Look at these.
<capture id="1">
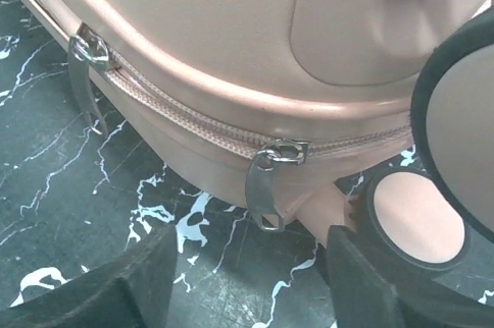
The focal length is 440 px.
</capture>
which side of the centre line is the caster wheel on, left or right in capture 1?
Right

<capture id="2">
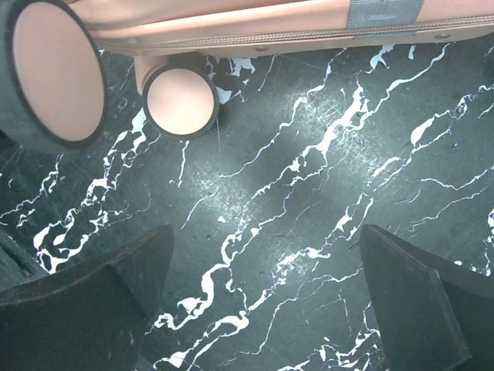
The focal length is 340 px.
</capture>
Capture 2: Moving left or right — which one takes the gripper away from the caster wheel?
Right

